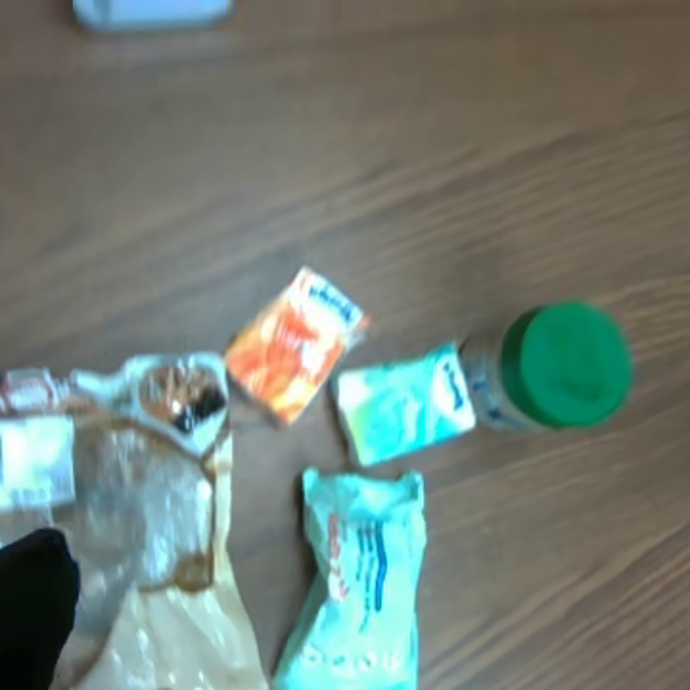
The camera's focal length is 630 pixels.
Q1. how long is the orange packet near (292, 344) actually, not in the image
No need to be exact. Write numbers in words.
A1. seven centimetres

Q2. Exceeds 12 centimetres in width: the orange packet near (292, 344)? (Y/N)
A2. N

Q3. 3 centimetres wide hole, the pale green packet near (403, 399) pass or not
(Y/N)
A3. N

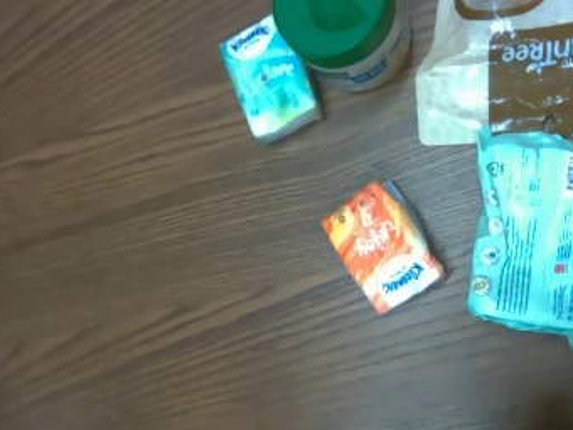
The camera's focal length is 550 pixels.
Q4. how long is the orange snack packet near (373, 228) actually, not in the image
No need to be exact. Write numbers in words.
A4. seven centimetres

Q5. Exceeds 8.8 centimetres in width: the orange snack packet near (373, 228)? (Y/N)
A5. N

